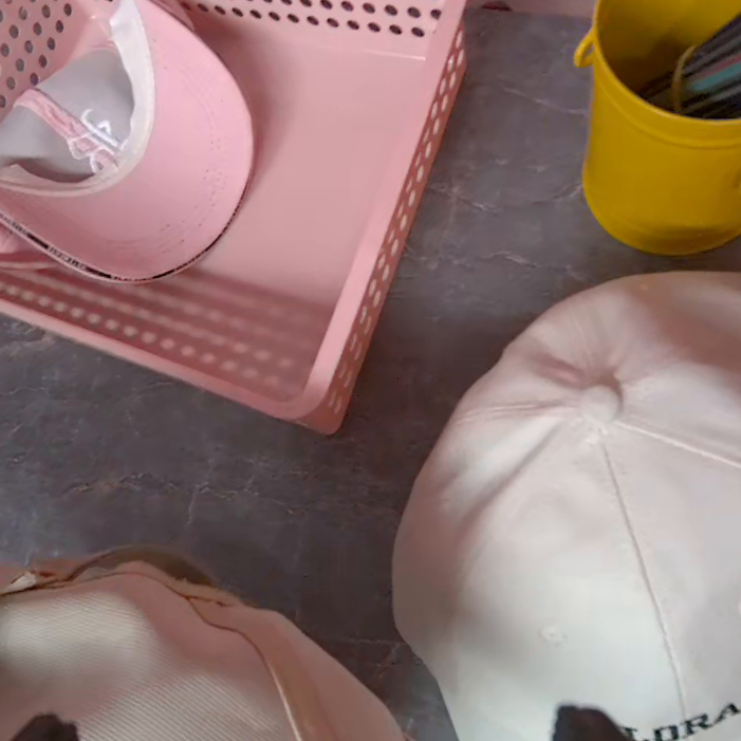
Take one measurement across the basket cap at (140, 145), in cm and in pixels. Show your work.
Real span ~ 17.9 cm
Edges: (21, 264), (224, 63)
Span in the image = sqrt((224 - 21)**2 + (264 - 63)**2) = 286 px
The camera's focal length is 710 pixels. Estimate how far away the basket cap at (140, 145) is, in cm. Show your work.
Depth = focal length * real span / span in the image = 710 * 17.9 / 286 = 44.4 cm
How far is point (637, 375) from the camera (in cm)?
25.0
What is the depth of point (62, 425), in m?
0.462
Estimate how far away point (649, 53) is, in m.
0.348
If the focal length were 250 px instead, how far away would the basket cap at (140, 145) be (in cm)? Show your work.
Depth = focal length * real span / span in the image = 250 * 17.9 / 286 = 15.6 cm
